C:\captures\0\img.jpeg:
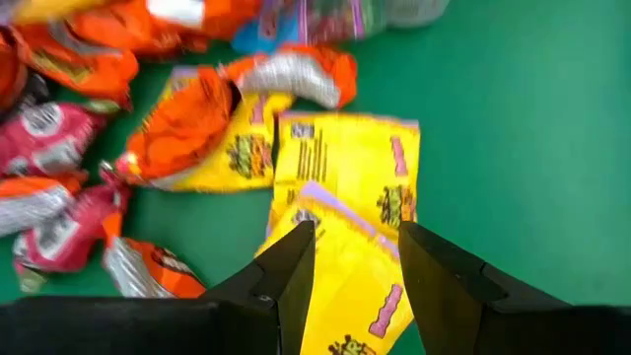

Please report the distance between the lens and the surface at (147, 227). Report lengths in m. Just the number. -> 0.165
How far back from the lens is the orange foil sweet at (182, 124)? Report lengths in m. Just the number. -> 0.151
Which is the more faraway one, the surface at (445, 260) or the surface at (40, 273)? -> surface at (40, 273)
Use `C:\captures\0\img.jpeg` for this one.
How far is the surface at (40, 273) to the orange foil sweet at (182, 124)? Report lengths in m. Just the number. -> 0.092
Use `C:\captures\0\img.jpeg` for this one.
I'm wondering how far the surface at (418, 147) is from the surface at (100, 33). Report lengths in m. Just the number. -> 0.186
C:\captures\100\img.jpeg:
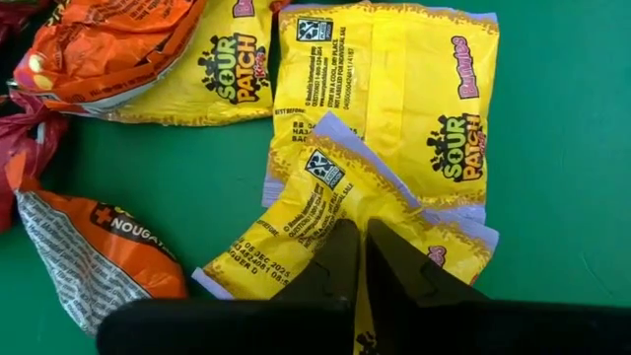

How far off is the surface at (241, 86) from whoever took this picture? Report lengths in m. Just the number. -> 0.108
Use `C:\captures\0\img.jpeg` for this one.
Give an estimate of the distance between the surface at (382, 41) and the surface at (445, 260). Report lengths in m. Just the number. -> 0.167
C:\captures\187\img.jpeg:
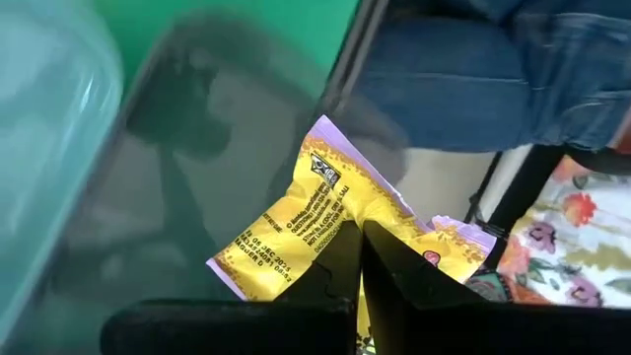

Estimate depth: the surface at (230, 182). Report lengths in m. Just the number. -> 0.223
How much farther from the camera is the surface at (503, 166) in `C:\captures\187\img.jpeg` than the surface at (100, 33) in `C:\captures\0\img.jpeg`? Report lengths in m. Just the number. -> 1.632
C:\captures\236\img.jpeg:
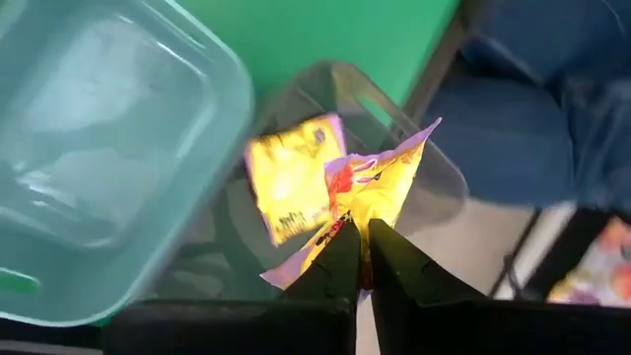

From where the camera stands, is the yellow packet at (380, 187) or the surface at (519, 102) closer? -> yellow packet at (380, 187)
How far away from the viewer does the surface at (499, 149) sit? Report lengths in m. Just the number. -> 0.489
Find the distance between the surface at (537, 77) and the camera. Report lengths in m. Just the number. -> 0.527
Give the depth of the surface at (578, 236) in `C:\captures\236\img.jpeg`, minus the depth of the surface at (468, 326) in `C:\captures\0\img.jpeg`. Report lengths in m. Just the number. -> 1.548
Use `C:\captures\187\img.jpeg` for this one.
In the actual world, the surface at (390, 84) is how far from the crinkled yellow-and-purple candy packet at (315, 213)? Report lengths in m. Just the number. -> 0.391
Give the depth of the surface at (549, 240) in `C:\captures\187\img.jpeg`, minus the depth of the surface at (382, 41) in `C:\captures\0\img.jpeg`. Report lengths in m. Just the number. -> 1.293
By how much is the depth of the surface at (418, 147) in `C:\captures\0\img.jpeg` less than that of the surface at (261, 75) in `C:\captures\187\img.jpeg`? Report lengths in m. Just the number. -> 0.031
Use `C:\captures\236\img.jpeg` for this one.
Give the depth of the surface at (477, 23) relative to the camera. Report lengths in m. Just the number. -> 0.271
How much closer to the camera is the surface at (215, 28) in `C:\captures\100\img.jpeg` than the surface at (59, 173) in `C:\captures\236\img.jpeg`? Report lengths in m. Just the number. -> 0.080
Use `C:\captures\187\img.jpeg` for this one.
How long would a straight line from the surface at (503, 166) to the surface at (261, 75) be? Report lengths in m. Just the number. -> 1.933
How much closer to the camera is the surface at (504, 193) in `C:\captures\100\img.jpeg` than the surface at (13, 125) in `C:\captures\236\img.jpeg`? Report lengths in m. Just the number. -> 0.057
